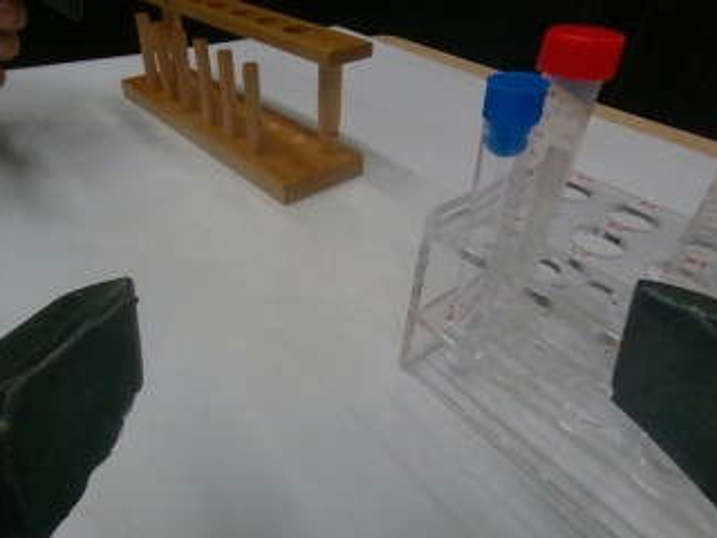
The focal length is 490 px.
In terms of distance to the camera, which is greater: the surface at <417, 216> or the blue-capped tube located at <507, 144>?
the surface at <417, 216>

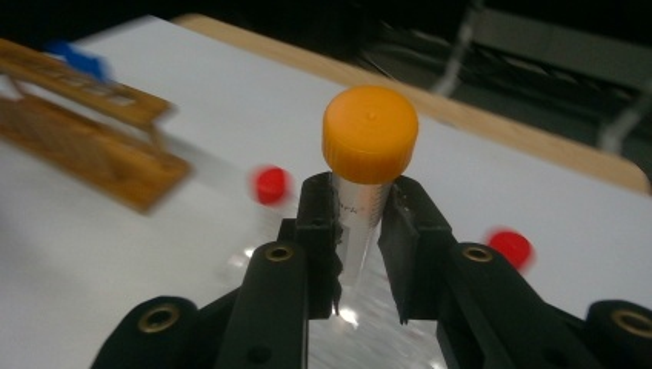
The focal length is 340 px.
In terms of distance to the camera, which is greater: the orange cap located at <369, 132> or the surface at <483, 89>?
the surface at <483, 89>

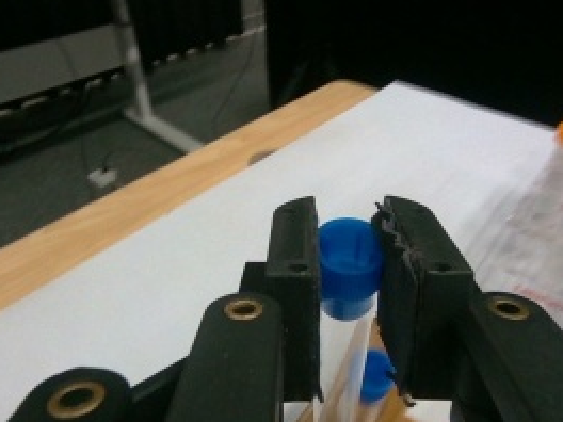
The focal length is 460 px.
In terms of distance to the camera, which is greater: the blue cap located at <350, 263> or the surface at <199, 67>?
the surface at <199, 67>

